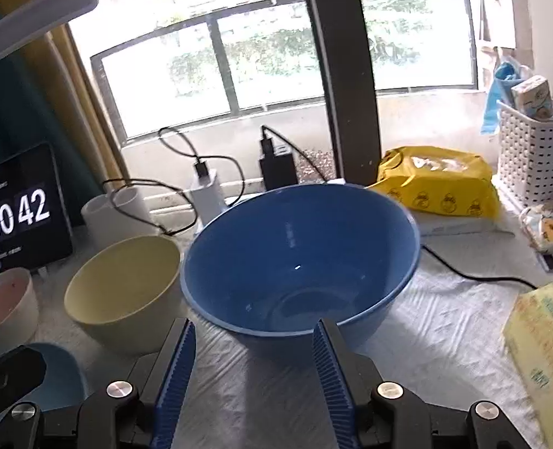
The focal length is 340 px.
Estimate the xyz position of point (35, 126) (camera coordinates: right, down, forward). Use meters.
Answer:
(-0.337, -0.143, 0.373)

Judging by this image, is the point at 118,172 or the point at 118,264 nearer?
the point at 118,264

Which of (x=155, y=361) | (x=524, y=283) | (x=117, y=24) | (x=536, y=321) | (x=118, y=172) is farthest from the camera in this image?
(x=117, y=24)

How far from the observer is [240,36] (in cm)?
165.4

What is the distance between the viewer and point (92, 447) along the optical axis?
1.98 inches

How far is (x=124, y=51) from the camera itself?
1.655 m

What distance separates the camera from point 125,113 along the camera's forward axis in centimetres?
189.4

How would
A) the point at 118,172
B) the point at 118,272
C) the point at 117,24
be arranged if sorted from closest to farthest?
the point at 118,272, the point at 118,172, the point at 117,24

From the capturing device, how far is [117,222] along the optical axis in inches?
15.54

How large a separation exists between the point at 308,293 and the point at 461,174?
0.195 metres

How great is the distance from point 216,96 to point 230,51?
288 mm

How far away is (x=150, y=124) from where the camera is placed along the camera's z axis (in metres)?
1.946

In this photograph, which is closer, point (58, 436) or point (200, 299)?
point (58, 436)

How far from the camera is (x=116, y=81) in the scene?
1762mm

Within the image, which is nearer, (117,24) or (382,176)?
(382,176)

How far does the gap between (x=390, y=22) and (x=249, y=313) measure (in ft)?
6.312

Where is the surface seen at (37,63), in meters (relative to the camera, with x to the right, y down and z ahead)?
(-0.304, -0.215, 0.319)

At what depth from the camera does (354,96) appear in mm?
454

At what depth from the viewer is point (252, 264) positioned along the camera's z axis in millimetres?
290

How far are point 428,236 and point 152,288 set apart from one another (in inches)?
11.40

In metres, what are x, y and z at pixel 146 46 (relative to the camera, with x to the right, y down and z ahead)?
(-0.736, -1.044, 1.653)

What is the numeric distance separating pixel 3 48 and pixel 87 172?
0.740 ft

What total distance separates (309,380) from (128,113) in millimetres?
2087
